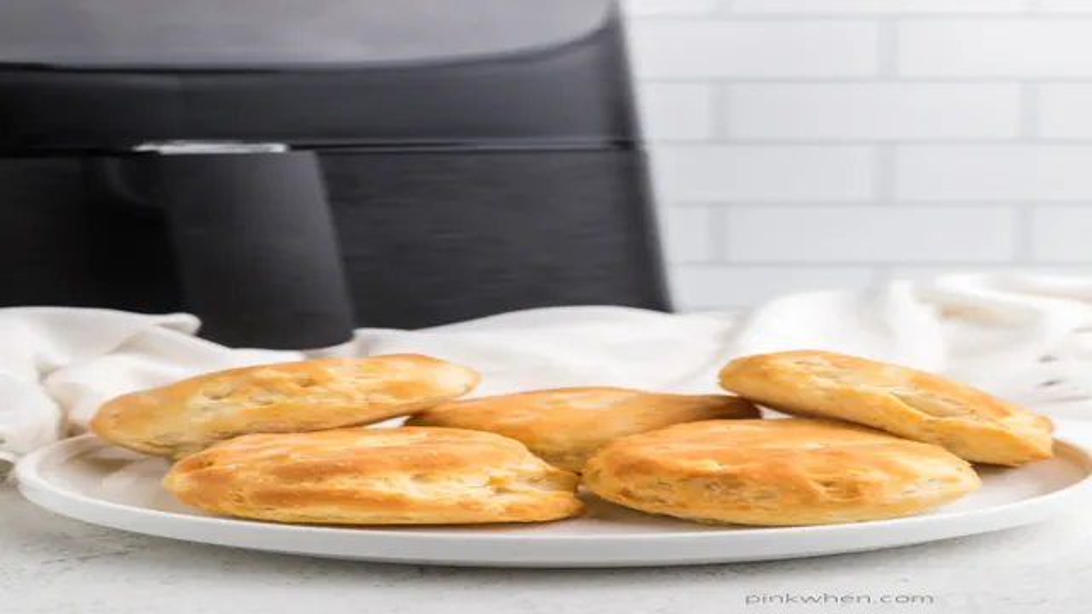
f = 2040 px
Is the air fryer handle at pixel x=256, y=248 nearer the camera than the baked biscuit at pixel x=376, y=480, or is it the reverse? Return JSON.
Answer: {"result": "baked biscuit"}
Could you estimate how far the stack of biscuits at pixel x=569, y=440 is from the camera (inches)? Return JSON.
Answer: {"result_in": 17.8}
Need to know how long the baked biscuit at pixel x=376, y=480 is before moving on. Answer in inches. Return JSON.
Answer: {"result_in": 3.2}
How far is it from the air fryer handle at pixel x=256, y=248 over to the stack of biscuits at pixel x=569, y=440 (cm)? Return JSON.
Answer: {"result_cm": 38.3}
